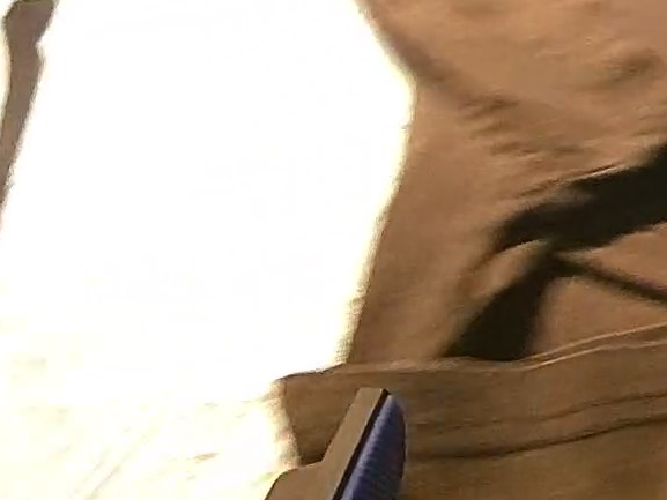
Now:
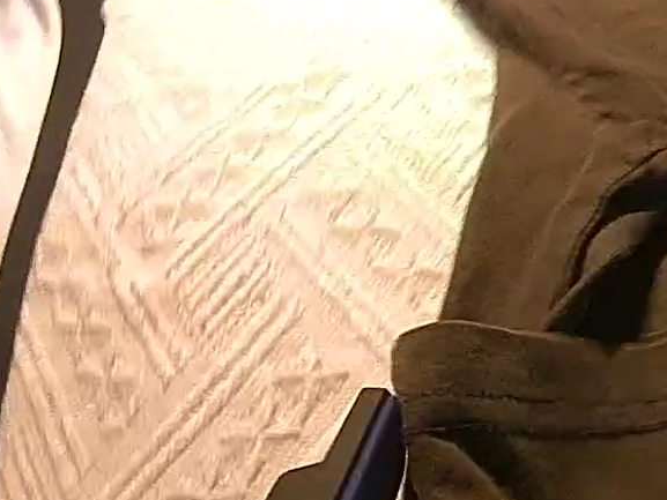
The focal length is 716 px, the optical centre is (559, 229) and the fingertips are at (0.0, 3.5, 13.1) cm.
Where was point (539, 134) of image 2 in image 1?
[443, 166]
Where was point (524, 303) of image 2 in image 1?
[417, 331]
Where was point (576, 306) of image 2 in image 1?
[462, 333]
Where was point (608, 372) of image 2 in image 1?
[495, 394]
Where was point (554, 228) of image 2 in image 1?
[448, 259]
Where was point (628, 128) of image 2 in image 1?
[524, 160]
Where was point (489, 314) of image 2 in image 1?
[388, 342]
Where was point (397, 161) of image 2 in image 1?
[321, 191]
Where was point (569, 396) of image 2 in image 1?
[458, 417]
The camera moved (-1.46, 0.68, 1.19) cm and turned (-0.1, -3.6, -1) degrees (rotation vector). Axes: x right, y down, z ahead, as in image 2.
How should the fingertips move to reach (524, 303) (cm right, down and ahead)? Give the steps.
In image 1: (417, 331)
Lens distortion: small
With the camera's turn undone = (417, 331) rotated by (0.1, 3.6, 1) degrees = (462, 327)
Shift in x = 462 - 524 = -62 px
Pixels from centre = 462 - 559 = -97 px
Depth = (focal length · move right - pixels from centre · move ahead) / shift = (716 · (-1.46) - (-97) · 1.19) / (-62) = (-1045.36 - (-115.43)) / (-62) = -929.93 / (-62) = 15.0 cm
Right of the camera = (x - centre x) · depth / focal length = (524 - 559) · 15.0 / 716 = -0.7 cm
Down from the camera = (y - centre y) · depth / focal length = (303 - 229) · 15.0 / 716 = 1.6 cm
Offset = (right, down, depth) - fingertips = (-0.7, 1.6, 15.0) - (0.0, 3.5, 13.1) = (-0.7, -1.9, 1.9) cm
Between the fingers? no
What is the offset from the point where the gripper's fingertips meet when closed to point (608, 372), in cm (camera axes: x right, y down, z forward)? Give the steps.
In image 1: (495, 394)
Lens distortion: small
With the camera's turn undone = (495, 394) rotated by (0.1, 3.6, 1) degrees = (537, 391)
Shift in x = 537 - 608 = -71 px
Pixels from centre = 537 - 559 = -22 px
Depth = (focal length · move right - pixels from centre · move ahead) / shift = (716 · (-1.46) - (-22) · 1.19) / (-71) = (-1045.36 - (-26.18)) / (-71) = -1019.18 / (-71) = 14.4 cm
Right of the camera = (x - centre x) · depth / focal length = (608 - 559) · 14.4 / 716 = 1.0 cm
Down from the camera = (y - centre y) · depth / focal length = (372 - 229) · 14.4 / 716 = 2.9 cm
Offset = (right, down, depth) - fingertips = (1.0, 2.9, 14.4) - (0.0, 3.5, 13.1) = (1.0, -0.6, 1.3) cm
Between the fingers? maybe
